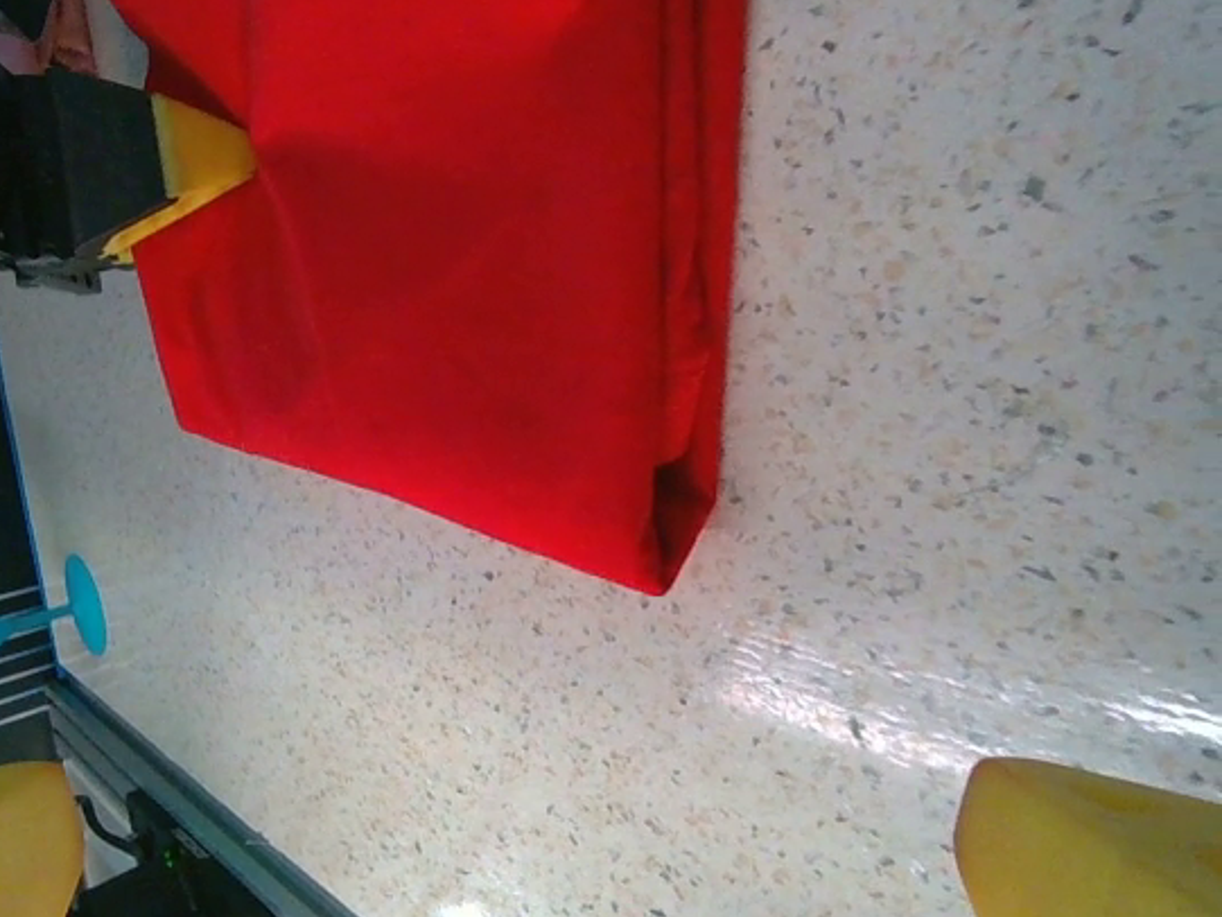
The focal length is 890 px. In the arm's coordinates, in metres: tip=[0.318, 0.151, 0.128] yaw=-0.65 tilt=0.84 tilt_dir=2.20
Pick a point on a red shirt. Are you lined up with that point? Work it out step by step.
Red shirt: at (455, 222)
Going straight down, the gripper lands at: (958, 549)
Gap right in the picture ≈ -0.127 m
Gap up in the picture ≈ 0.065 m
Picture right, in the arm's axes = (cos(yaw), sin(yaw)) = (cos(-0.65), sin(-0.65)) = (0.796, -0.605)
Picture up, in the arm's axes = (-sin(yaw), cos(yaw)) = (0.605, 0.796)
Move = gap right × picture right + gap up × picture up = -0.127 × (0.796, -0.605) + 0.065 × (0.605, 0.796) = (-0.062, 0.129) m
New position = tip + move = (0.318, 0.151) + (-0.062, 0.129) = (0.256, 0.280) m
Distance to move = √((-0.062)² + 0.129²) = 0.143 m
Lined up (within 0.02 m)? 0.143 ≥ 0.02, so no
